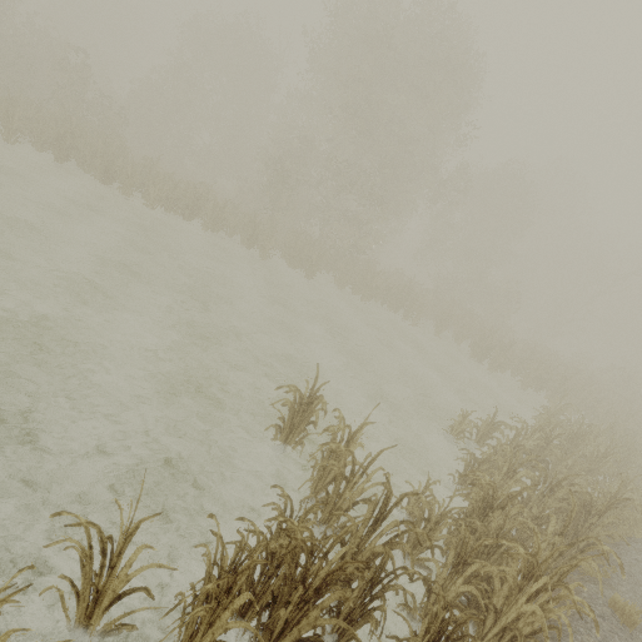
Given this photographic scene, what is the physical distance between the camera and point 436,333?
21.8 m

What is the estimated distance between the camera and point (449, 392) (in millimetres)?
14572

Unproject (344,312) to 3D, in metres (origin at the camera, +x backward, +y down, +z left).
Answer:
(-17.95, -0.32, -1.04)

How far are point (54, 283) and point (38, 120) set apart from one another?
12.8m

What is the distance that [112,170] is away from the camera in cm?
1756

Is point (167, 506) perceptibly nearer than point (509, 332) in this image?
Yes

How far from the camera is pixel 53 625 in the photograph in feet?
10.2

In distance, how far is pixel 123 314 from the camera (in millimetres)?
8612

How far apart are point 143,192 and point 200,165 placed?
51.3 ft

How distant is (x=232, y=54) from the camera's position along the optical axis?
3196 cm

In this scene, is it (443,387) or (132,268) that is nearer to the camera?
(132,268)

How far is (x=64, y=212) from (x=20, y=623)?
13.3 metres

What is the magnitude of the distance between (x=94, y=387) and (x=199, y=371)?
2150 mm

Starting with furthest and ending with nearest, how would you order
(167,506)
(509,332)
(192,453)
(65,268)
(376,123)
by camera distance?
(509,332) → (376,123) → (65,268) → (192,453) → (167,506)

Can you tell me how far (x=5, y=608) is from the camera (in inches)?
121

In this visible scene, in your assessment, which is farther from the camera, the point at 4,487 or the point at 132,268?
the point at 132,268

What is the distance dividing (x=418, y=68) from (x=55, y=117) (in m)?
17.5

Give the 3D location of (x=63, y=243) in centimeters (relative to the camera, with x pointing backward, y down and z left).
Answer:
(-1073, -204, 692)

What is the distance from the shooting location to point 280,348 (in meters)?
11.0

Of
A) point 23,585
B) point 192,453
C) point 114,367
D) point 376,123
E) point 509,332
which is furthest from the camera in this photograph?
point 509,332

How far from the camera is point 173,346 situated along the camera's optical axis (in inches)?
330

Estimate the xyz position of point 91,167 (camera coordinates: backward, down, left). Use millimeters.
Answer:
(-17819, -6670, 10055)
